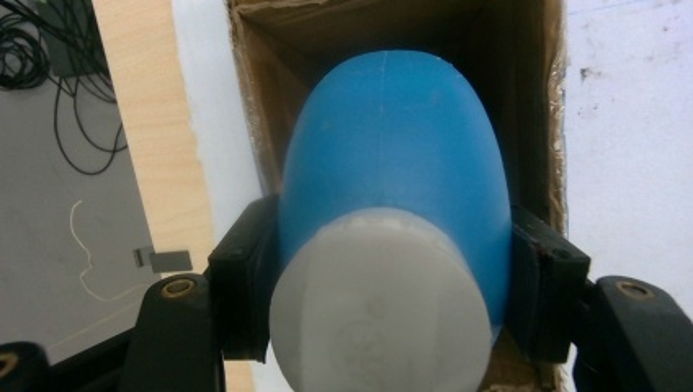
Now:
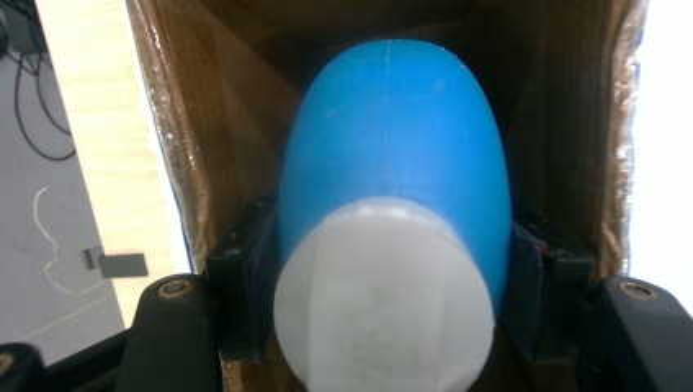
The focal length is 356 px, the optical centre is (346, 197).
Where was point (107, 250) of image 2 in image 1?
[157, 248]
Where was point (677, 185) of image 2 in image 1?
[656, 176]
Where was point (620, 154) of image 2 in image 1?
[556, 146]
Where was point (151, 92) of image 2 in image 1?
[243, 114]
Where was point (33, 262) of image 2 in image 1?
[69, 270]
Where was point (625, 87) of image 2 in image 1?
[556, 104]
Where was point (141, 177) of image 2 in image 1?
[187, 183]
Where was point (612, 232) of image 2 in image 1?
[553, 198]
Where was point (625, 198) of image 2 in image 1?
[559, 174]
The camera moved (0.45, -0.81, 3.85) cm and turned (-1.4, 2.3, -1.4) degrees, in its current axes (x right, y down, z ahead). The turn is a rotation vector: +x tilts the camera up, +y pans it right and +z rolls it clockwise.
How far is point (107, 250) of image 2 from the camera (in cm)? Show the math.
Match in image 1: (157, 248)
Lens distortion: small
With the camera's turn undone = (157, 248) rotated by (1.4, -2.3, 1.4) degrees = (138, 235)
Parallax in x = 138 - 107 = 31 px
Pixels from centre = 138 - 346 = -208 px
Depth = (focal length * move right - pixels from centre * move ahead) / parallax = (356 * 0.45 - (-208) * 3.85) / 31 = (160.2 - (-800.8)) / 31 = 961 / 31 = 31.0 cm
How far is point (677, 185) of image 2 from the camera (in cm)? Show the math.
Match in image 1: (656, 176)
Lens distortion: small
With the camera's turn undone = (656, 176) rotated by (1.4, -2.3, 1.4) degrees = (633, 175)
Parallax in x = 633 - 677 = -44 px
Pixels from centre = 633 - 346 = 287 px
Depth = (focal length * move right - pixels from centre * move ahead) / parallax = (356 * 0.45 - 287 * 3.85) / (-44) = (160.2 - 1104.95) / (-44) = -944.75 / (-44) = 21.5 cm
